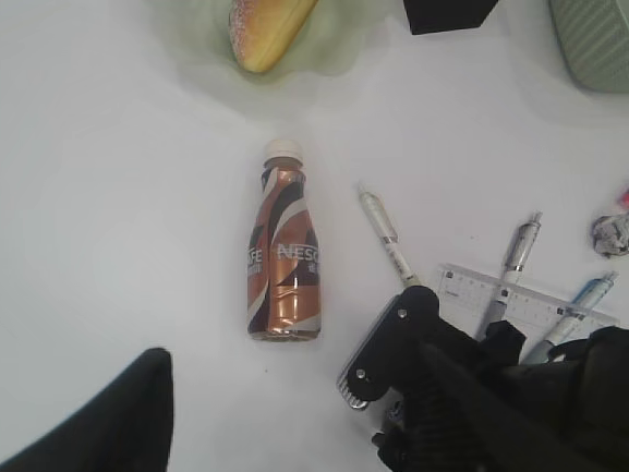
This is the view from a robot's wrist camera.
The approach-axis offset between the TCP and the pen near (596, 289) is 329 mm.
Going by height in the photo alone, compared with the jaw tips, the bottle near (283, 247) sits higher.
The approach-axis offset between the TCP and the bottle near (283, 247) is 277 mm.
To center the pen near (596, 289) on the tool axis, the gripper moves 272 mm right and 134 mm down.
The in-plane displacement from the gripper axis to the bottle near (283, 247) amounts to 2 mm left and 76 mm down.
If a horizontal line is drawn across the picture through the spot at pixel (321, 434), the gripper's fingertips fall above it.
